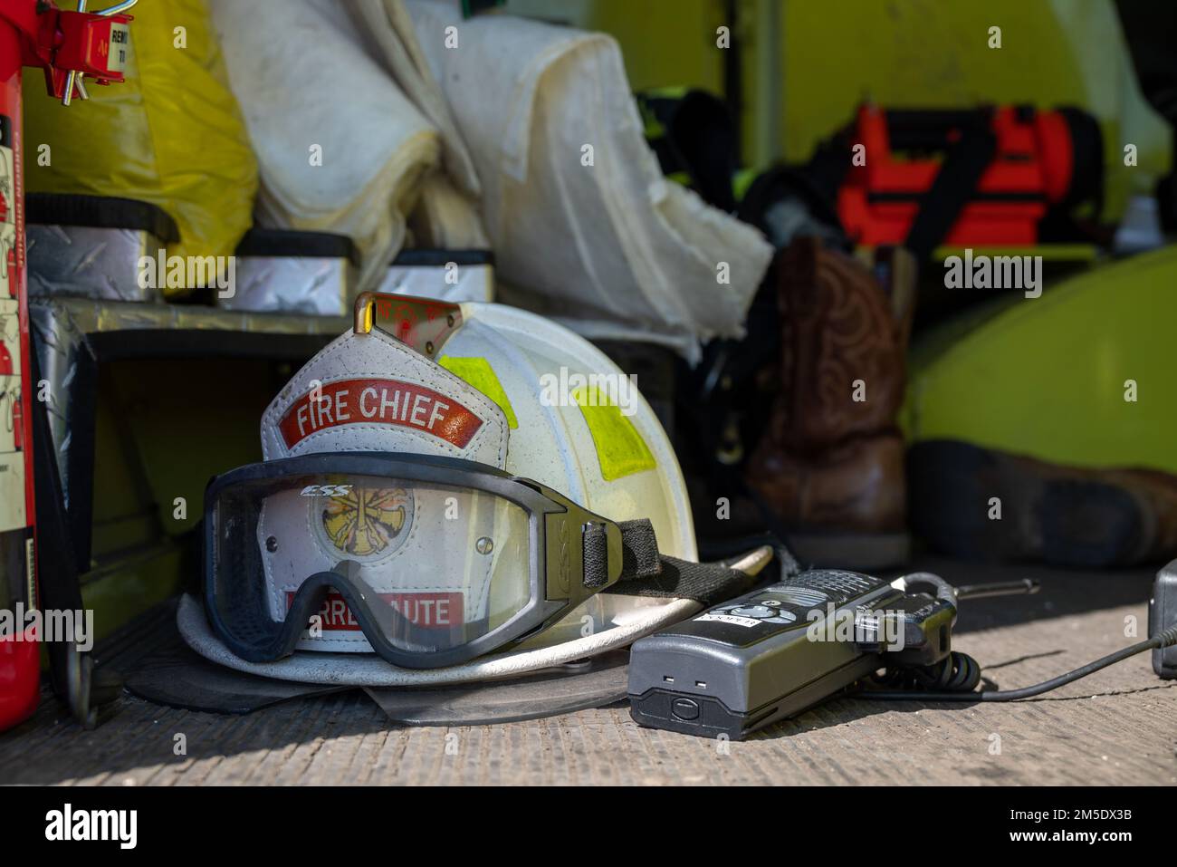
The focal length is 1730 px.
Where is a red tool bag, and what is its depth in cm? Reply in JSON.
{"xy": [966, 176], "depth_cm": 174.4}
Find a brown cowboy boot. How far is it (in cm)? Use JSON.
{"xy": [837, 410], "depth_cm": 149.2}
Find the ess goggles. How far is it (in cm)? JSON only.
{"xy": [416, 556], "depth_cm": 93.6}
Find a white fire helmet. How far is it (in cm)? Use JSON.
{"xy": [481, 420], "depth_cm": 95.3}
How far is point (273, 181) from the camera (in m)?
1.16
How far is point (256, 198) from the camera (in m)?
1.18
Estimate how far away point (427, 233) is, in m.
1.27
